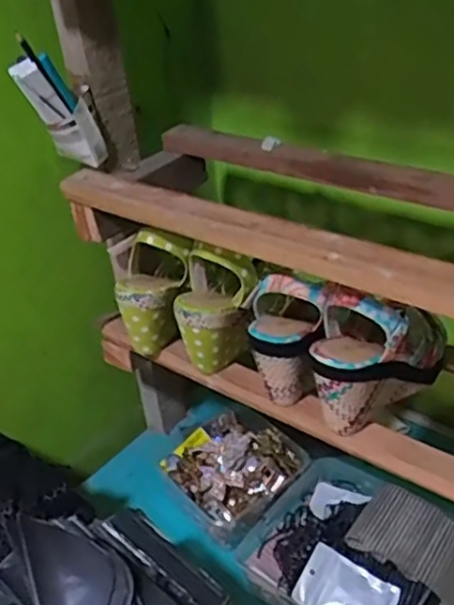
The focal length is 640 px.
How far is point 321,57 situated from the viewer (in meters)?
0.909

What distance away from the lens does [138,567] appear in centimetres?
60.5

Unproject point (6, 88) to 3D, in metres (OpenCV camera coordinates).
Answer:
(-0.238, -0.231, 0.703)

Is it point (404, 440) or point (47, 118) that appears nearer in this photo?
point (404, 440)

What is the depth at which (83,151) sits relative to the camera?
2.400ft

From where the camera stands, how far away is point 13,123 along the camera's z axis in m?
0.729

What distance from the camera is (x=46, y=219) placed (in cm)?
79.3

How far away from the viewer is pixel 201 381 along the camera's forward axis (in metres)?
0.727

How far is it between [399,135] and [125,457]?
1.961ft

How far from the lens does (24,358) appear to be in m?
0.838

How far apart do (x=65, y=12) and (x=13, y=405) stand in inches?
19.01

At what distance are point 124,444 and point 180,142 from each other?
47.1 cm

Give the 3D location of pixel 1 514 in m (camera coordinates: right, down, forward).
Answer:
(-0.225, 0.212, 0.654)

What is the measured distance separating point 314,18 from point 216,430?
1.900 ft

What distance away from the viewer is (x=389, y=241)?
2.974ft

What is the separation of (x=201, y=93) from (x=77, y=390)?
1.508 ft

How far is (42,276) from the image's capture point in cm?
81.6

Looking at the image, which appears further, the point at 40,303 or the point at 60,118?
the point at 40,303

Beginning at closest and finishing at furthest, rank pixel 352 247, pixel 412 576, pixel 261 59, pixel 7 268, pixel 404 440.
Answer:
pixel 352 247 < pixel 404 440 < pixel 412 576 < pixel 7 268 < pixel 261 59

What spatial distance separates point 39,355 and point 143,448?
22.5cm

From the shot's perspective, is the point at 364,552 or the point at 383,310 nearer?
the point at 383,310

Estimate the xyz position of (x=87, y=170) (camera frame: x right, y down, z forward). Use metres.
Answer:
(-0.156, -0.149, 0.728)

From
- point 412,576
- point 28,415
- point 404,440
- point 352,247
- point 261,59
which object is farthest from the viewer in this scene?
point 261,59
